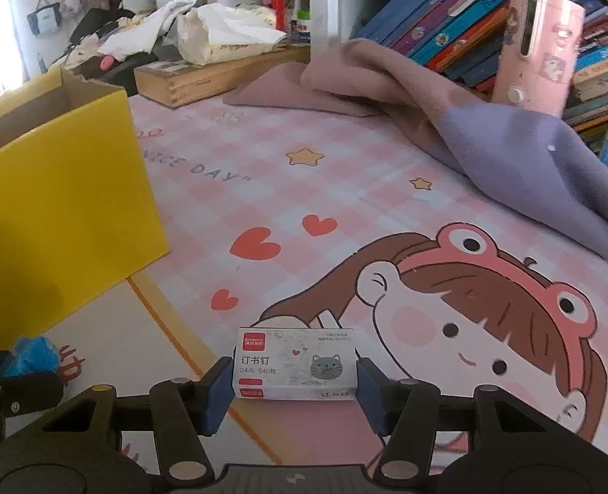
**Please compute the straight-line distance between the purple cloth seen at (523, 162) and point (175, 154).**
Around 12.8 inches.

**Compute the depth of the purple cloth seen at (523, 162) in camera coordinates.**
Approximately 9.9 inches.

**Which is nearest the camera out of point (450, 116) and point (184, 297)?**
That would be point (184, 297).

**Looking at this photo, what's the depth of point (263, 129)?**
Estimated at 15.0 inches.

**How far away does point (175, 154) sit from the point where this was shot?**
Estimated at 13.6 inches.

